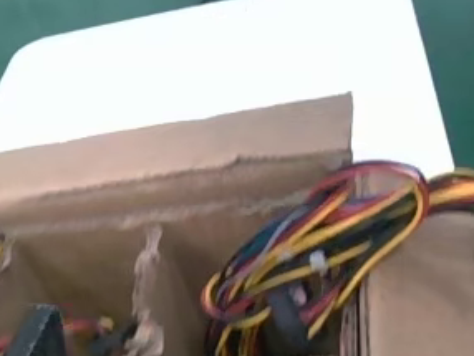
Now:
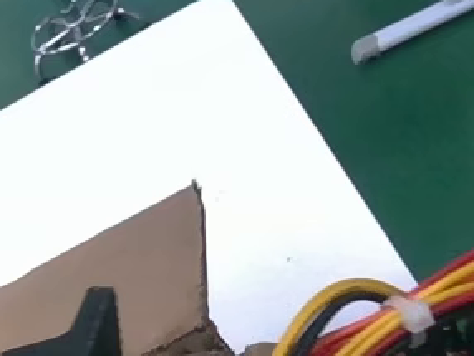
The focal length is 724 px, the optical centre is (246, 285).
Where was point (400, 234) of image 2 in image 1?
out of view
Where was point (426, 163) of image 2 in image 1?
out of view
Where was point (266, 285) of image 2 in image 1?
hidden
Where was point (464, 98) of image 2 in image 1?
out of view
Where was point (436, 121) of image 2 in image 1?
out of view
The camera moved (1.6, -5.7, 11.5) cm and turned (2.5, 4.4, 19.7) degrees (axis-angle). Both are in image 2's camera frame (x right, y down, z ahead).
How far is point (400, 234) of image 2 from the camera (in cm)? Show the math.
In image 1: out of view, so can't triangulate
Depth: about 141.5 cm
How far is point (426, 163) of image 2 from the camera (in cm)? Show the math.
In image 1: out of view, so can't triangulate
Depth: about 149.4 cm
